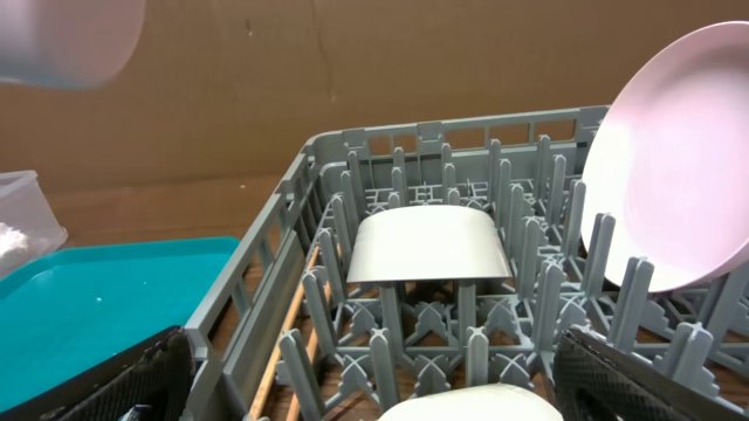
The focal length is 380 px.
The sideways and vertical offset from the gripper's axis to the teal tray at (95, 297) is 0.308 m left and 0.191 m down.
